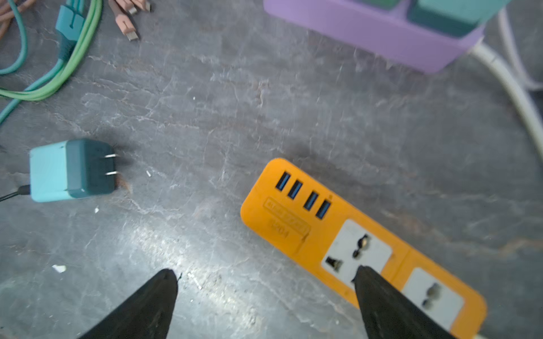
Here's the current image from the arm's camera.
> If this photo were mirrored horizontally, on which side of the gripper would the plug appear, left or right?
right
> Would light from a torch held at the plug have to travel right or left across the picture to reach the orange power strip?
right
